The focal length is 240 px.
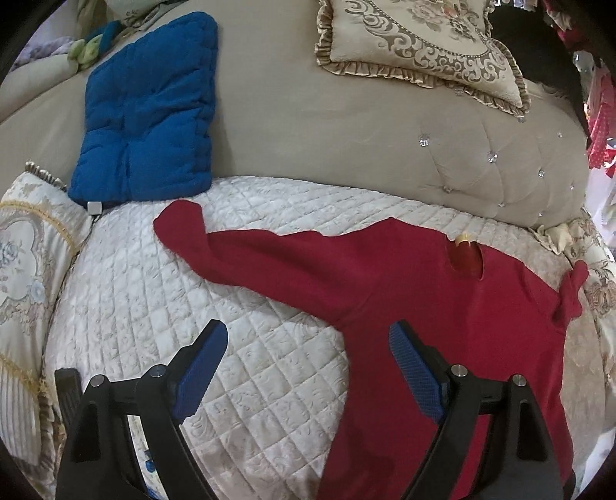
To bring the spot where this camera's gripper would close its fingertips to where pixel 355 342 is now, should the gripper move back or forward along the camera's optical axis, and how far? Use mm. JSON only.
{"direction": "forward", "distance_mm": 105}

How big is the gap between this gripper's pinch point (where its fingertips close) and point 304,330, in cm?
13.6

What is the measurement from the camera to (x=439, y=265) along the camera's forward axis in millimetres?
310

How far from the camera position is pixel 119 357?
0.209 metres

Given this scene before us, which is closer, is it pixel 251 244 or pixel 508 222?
pixel 251 244

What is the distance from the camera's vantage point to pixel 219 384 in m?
0.207

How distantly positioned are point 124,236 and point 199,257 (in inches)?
9.05

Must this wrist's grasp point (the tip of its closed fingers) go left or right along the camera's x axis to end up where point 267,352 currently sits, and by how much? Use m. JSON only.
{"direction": "left", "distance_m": 0.043}

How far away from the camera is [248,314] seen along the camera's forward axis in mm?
270

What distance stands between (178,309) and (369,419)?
0.831 ft

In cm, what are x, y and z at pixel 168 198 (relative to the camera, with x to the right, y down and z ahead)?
(-29.1, -12.5, 42.4)

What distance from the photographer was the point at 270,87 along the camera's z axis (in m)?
0.385

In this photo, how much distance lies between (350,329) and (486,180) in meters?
0.430

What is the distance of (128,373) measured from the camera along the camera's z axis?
0.648ft

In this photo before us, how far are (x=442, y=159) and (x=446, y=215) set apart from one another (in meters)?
0.116

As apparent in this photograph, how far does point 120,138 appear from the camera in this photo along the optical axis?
15.39 inches

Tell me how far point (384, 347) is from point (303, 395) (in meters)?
0.097

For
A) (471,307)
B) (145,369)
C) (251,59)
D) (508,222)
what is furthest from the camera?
(508,222)

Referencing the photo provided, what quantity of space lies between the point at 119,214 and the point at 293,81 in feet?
1.562

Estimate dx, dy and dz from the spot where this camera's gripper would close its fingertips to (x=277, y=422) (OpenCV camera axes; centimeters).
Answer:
(-2.8, 12.2, 5.4)

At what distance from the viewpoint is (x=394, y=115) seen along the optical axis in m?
0.370

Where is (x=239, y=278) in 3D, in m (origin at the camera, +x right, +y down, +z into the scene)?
(-0.080, 0.025, 0.272)

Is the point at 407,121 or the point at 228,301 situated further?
the point at 407,121

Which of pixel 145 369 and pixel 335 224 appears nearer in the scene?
pixel 145 369

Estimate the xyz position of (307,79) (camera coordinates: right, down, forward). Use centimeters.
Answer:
(0.0, -34.5, 36.4)

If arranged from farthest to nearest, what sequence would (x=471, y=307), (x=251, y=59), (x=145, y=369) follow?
(x=251, y=59), (x=471, y=307), (x=145, y=369)

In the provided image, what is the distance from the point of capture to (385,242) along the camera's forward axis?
1.063 ft
